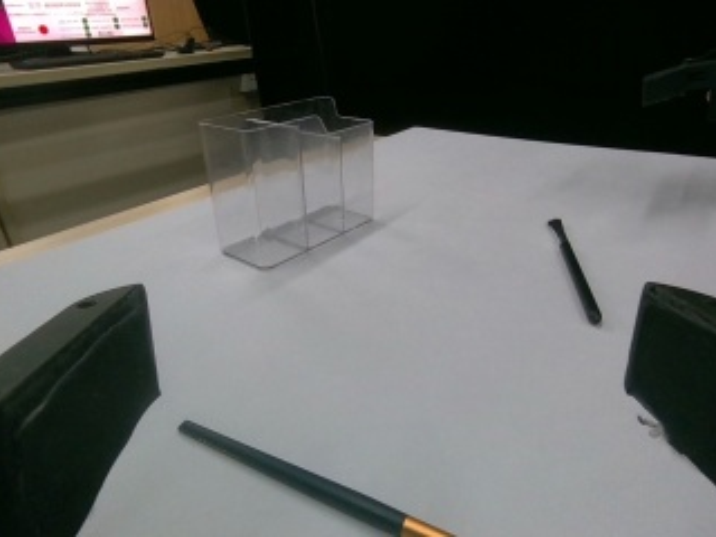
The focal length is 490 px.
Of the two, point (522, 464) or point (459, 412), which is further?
point (459, 412)

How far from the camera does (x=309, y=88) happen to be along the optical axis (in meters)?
1.534

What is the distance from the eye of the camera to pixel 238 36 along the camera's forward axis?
2.019 metres

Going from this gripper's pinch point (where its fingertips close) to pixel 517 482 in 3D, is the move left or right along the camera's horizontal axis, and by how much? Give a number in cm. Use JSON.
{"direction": "right", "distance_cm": 5.5}

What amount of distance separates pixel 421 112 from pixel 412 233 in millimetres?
1104

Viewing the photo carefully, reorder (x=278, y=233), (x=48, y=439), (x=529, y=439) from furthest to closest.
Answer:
(x=278, y=233) > (x=529, y=439) > (x=48, y=439)

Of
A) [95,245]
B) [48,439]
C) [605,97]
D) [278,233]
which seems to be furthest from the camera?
[605,97]

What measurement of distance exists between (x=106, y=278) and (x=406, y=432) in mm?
255

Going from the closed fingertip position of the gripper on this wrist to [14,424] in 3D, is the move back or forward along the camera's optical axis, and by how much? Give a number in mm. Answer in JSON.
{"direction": "back", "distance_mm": 60}

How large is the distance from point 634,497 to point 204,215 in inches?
15.43

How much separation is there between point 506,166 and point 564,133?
732 millimetres

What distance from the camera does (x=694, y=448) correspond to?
0.071m

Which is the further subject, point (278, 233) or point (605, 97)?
point (605, 97)

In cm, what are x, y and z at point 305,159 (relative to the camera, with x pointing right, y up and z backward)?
(-3.8, 7.7, -34.5)

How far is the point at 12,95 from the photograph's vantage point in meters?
0.932

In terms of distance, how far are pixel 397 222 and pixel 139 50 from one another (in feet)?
5.478

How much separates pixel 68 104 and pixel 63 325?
158.7cm

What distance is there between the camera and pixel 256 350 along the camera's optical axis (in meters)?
0.267

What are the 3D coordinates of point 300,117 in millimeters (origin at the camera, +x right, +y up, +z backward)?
(-48, 126, -402)

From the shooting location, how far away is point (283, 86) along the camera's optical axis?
1472 mm

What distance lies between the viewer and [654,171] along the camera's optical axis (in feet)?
1.715

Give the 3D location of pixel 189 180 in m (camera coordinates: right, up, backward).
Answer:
(-0.620, 0.324, -1.758)

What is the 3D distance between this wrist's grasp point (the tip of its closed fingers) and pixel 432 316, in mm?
183

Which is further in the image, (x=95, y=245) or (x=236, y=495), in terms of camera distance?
(x=95, y=245)

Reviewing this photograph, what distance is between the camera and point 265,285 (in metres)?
0.333

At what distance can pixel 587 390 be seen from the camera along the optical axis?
0.233 meters

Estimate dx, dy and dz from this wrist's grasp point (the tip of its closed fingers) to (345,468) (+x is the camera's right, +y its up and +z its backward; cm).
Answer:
(-1.1, -7.3, -8.1)
